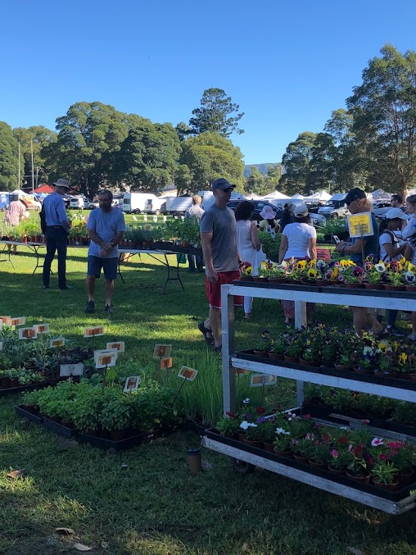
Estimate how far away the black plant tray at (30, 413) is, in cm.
418.8
